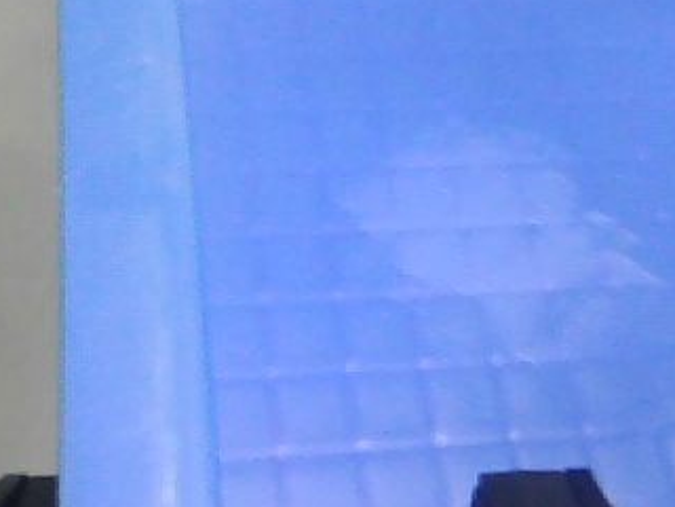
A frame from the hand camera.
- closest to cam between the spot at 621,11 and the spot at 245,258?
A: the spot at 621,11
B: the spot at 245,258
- B
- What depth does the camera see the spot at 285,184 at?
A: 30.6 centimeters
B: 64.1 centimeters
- A
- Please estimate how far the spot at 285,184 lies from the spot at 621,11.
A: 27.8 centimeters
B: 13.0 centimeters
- B
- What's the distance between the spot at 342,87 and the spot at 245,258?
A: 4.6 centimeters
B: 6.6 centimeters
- B
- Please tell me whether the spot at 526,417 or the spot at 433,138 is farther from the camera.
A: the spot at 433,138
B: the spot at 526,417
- A
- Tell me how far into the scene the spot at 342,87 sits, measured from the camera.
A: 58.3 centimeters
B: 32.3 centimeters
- B
